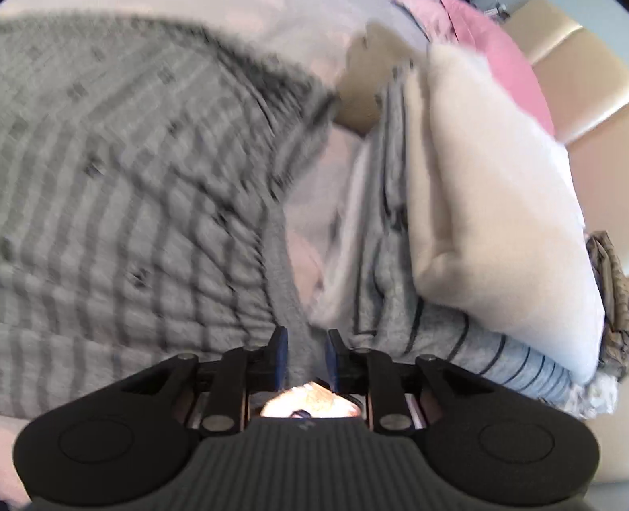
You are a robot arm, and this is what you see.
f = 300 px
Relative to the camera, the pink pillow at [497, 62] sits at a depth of 0.495 meters.
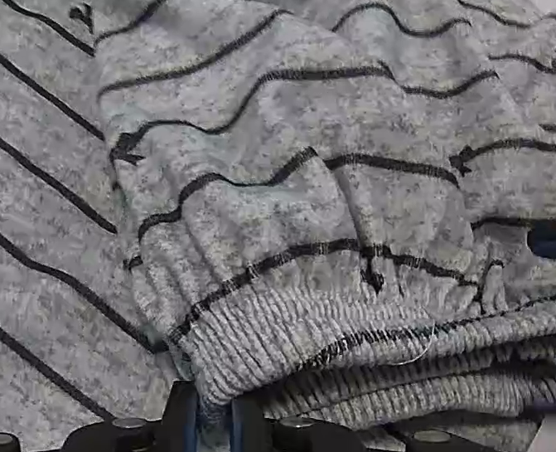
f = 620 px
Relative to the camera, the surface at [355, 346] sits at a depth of 0.133 meters.
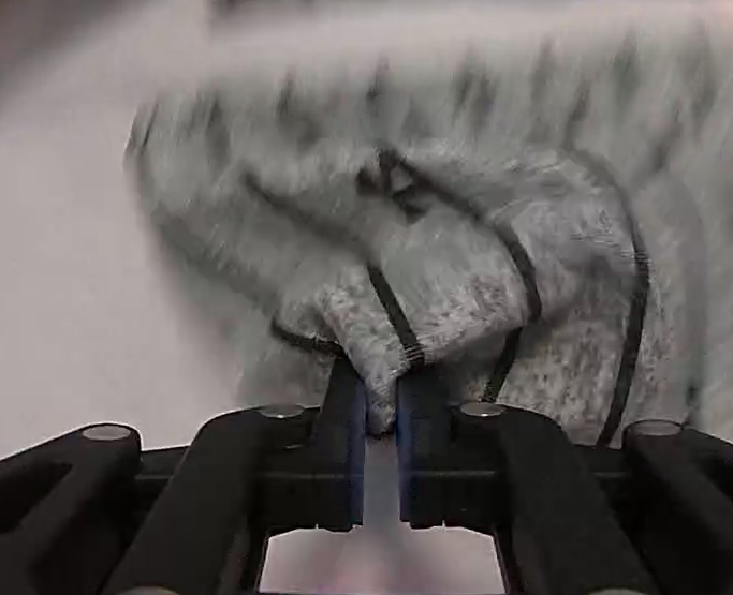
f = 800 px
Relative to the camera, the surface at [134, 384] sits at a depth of 0.228 meters.
